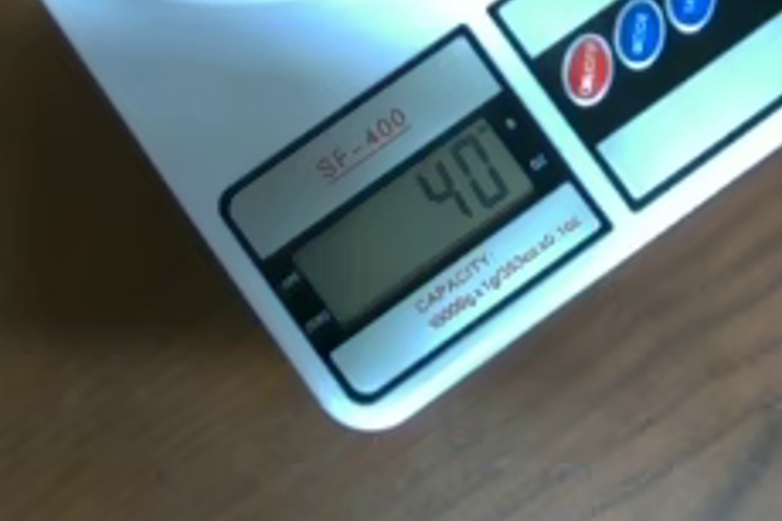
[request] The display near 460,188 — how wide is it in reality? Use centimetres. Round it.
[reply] 2
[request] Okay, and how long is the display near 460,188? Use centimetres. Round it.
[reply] 5
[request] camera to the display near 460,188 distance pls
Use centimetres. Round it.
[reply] 24
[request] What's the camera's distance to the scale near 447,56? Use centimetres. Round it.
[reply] 24
